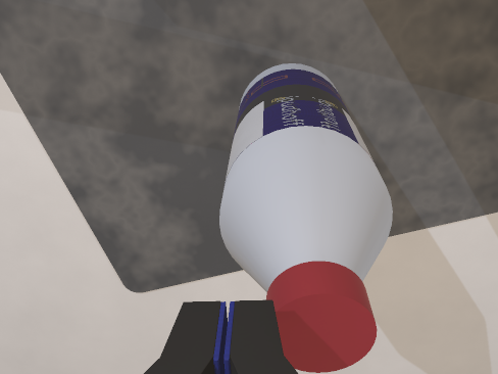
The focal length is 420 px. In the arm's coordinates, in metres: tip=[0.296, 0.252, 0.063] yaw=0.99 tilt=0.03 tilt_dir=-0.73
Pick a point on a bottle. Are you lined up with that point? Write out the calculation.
Bottle: at (306, 215)
Where the gripper would land: (240, 216)
Offset right in the picture ~ 0.022 m
Offset up in the picture ~ 0.008 m
Picture right, in the arm's axes = (cos(yaw), sin(yaw)) = (cos(0.99), sin(0.99)) = (0.549, 0.836)
Picture up, in the arm's axes = (-sin(yaw), cos(yaw)) = (-0.836, 0.549)
Move = offset right * picture right + offset up * picture up = 0.022 * (0.549, 0.836) + 0.008 * (-0.836, 0.549) = (0.005, 0.023) m
Goal = tip + move = (0.296, 0.252) + (0.005, 0.023) = (0.301, 0.275) m
Distance to move = sqrt(0.005**2 + 0.023**2) = 0.024 m
Lined up (within 0.02 m)? 0.024 >= 0.02, so no
